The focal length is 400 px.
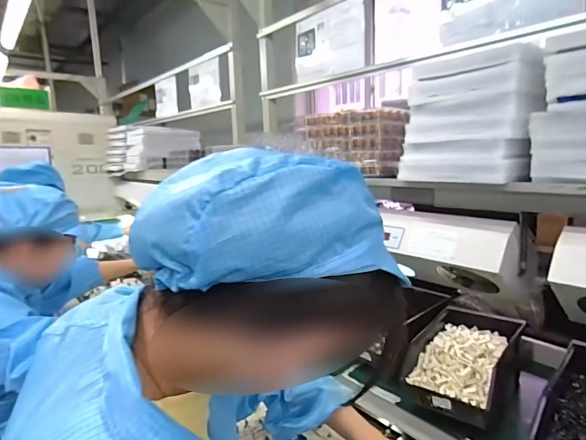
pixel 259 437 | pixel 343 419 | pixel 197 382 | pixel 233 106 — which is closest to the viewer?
pixel 197 382

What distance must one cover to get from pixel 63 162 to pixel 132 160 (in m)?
0.425

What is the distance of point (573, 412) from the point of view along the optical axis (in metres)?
0.587

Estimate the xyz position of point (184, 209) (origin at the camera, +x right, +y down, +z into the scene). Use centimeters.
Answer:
(-7.1, -0.7, 26.7)

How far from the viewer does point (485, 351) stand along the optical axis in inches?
28.27

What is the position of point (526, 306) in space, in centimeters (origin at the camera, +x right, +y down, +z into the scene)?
(92.9, 34.4, 155.1)

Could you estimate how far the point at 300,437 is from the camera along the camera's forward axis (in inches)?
26.11

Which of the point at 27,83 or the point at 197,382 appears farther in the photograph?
the point at 27,83

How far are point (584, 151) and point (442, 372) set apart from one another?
1.404 feet

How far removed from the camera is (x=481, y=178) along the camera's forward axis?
64.2 centimetres

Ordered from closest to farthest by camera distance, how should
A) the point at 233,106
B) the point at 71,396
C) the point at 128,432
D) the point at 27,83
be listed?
the point at 128,432 < the point at 71,396 < the point at 233,106 < the point at 27,83

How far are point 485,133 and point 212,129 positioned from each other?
1814 millimetres

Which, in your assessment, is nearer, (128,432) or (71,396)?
(128,432)

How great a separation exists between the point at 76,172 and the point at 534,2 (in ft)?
7.346

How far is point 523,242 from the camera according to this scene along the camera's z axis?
2.259 ft

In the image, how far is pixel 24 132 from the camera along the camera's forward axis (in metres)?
2.070

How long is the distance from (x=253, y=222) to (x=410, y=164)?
0.550m

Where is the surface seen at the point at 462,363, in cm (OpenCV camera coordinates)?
(30.8, 26.0, 71.3)

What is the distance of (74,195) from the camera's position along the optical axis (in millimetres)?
2277

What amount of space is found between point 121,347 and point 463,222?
0.664 meters

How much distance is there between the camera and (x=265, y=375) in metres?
0.373

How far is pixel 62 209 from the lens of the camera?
0.980 m

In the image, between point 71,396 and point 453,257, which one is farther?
point 453,257
